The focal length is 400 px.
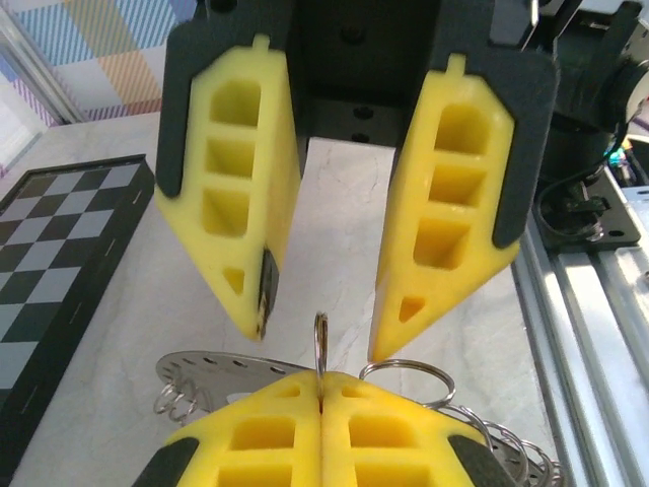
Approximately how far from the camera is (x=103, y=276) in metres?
0.409

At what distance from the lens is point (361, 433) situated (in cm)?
7.2

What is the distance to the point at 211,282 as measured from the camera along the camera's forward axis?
85 mm

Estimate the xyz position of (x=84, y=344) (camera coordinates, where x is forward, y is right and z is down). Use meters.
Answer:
(0.370, -0.220, 0.093)

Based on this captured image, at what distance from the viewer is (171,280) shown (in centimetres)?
40.2

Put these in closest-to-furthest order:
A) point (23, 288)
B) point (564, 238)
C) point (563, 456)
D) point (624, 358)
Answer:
point (563, 456) → point (624, 358) → point (564, 238) → point (23, 288)

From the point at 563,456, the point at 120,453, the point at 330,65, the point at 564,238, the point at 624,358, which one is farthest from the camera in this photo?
the point at 564,238

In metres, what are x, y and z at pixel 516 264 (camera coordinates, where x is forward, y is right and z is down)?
(0.337, 0.168, 0.017)

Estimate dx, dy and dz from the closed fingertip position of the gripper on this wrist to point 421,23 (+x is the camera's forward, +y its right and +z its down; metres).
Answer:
(0.001, 0.023, -0.087)

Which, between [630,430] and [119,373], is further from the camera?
[119,373]

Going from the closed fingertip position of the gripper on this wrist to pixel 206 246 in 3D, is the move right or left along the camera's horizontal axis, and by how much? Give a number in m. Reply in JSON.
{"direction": "left", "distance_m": 0.025}

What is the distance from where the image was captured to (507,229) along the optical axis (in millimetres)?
80

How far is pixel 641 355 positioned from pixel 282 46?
31.5 centimetres

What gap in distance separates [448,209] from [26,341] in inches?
15.10

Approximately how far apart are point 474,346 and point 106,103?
2.544 feet

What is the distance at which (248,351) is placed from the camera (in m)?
0.331

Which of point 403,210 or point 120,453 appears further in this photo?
point 120,453

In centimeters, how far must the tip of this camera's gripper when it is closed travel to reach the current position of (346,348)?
22.9

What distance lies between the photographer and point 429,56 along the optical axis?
0.082 meters

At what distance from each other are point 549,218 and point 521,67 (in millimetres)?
313

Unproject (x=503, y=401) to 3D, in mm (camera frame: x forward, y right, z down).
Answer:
(265, 124, 105)

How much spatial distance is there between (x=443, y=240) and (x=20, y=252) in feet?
1.558

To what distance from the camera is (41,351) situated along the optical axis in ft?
1.082

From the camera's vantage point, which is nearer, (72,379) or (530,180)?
(530,180)

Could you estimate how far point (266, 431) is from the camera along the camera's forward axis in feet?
0.239

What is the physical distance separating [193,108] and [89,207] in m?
0.430

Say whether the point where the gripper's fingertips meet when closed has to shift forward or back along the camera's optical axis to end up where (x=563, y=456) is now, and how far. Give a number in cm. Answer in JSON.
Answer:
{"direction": "forward", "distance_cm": 14.8}
